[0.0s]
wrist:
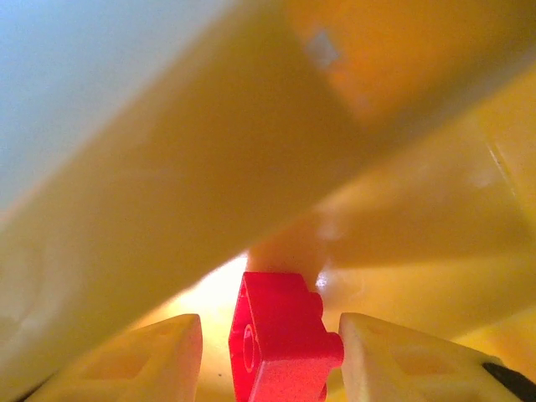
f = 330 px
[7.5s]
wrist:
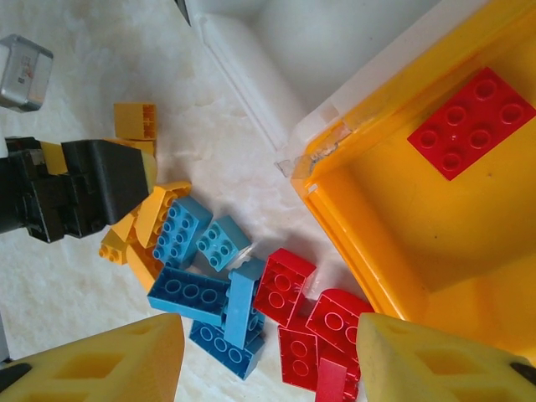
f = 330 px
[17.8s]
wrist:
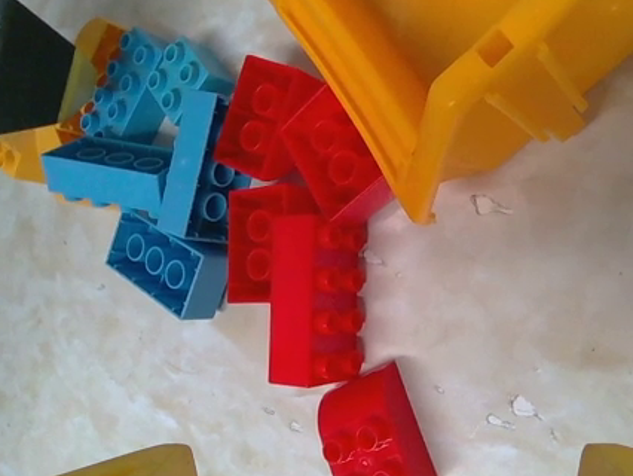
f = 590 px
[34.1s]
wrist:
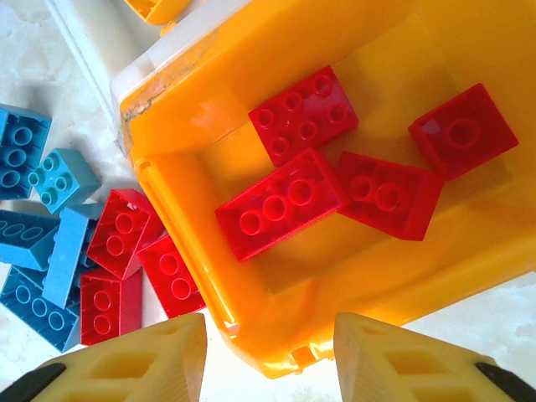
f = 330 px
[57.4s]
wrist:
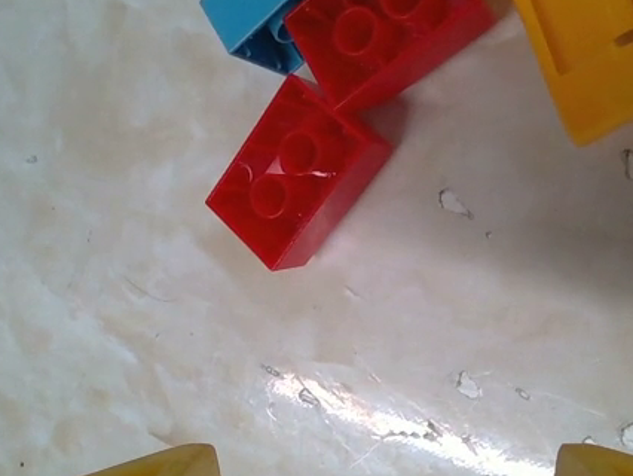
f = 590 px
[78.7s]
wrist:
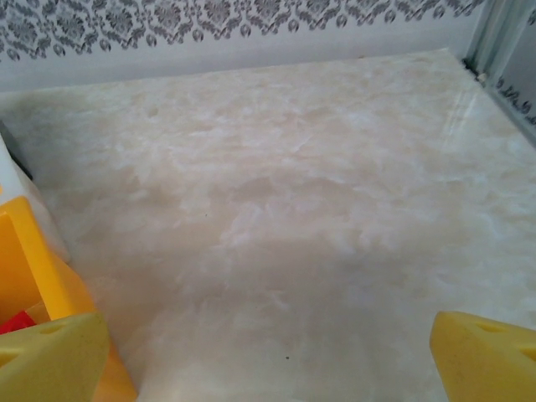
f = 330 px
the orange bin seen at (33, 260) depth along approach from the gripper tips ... 6.4 cm
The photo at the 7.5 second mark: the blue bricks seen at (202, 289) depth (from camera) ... 27.8 cm
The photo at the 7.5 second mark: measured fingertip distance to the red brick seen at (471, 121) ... 14.2 cm
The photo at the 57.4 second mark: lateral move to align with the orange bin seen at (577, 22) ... right: 3.9 cm
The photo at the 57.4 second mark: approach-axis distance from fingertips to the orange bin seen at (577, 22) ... 5.8 cm
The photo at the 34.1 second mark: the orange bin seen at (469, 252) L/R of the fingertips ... right
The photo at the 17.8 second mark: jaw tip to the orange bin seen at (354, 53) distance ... 14.5 cm
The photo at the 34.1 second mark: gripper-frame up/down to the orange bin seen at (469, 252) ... up: 1.1 cm
